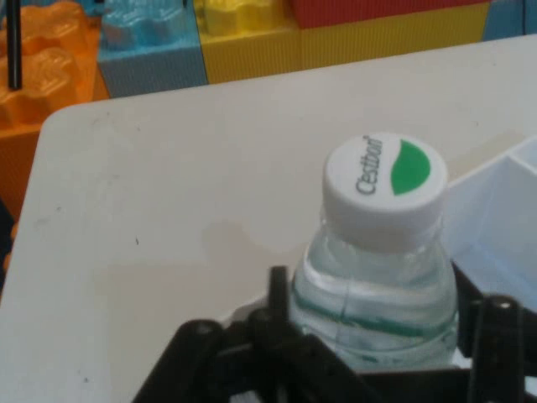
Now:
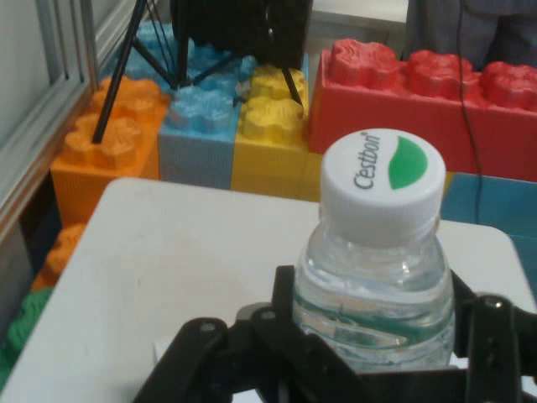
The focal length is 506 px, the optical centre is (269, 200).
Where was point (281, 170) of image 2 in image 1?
[271, 65]
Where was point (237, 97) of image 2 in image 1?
out of view
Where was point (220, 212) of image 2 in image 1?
[220, 112]
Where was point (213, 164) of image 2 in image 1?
[182, 85]
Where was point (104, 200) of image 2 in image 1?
[43, 142]
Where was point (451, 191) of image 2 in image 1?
[488, 31]
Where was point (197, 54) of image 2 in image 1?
out of view
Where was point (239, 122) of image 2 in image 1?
[199, 22]
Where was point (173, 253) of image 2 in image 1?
[172, 183]
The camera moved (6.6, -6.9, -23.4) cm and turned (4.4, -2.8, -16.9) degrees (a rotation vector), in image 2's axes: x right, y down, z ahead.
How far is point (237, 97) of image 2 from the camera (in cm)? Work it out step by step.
In image 1: out of view, so can't triangulate
Depth by eye: about 108.1 cm
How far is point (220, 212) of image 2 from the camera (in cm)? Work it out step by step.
In image 1: (220, 112)
Lens distortion: small
With the camera's turn undone = (220, 112) rotated by (-4.4, 2.8, 16.9) degrees = (267, 145)
Disparity in y = 145 - 212 = -67 px
Pixels from centre = 145 - 200 = -55 px
Depth = (focal length * move down - pixels from centre * move ahead) / disparity = (506 * (-6.9) - (-55) * (-23.4)) / (-67) = (-3491.4 - 1287) / (-67) = -4778.4 / (-67) = 71.3 cm
